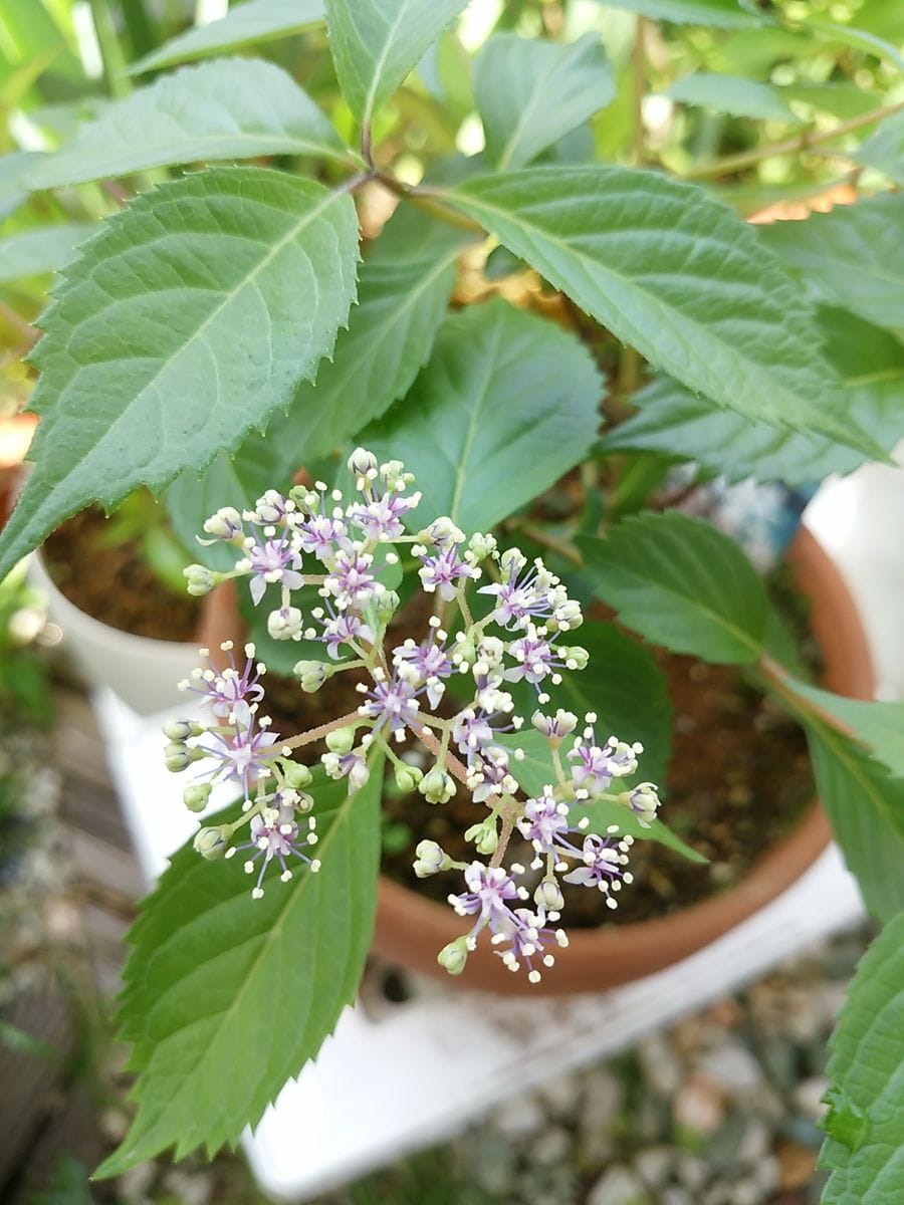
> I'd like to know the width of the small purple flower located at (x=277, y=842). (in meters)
I'd put it at 0.014 meters.
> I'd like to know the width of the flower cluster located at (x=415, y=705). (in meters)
I'd put it at 0.072 meters.
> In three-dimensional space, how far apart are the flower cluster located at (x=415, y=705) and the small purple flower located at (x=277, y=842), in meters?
About 0.033 meters.
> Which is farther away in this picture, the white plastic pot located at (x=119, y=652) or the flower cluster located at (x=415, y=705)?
Probably the white plastic pot.
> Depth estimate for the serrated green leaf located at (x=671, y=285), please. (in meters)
Around 0.293 meters.
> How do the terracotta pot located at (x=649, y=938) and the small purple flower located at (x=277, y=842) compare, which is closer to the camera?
The small purple flower is nearer the lens.
